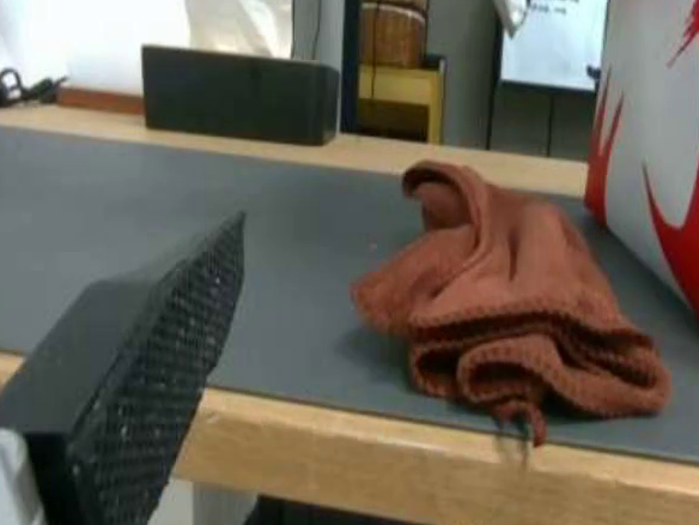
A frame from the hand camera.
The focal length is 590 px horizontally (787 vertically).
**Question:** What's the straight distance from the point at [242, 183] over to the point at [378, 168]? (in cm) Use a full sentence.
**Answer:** The point at [242, 183] and the point at [378, 168] sit about 17.1 cm from each other.

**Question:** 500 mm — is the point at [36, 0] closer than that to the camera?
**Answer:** No

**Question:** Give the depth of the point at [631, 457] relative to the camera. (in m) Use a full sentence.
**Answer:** From where the picture was taken, the point at [631, 457] is about 0.249 m away.

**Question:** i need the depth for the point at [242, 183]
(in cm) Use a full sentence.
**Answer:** Looking through the camera, the point at [242, 183] is about 57.5 cm away.

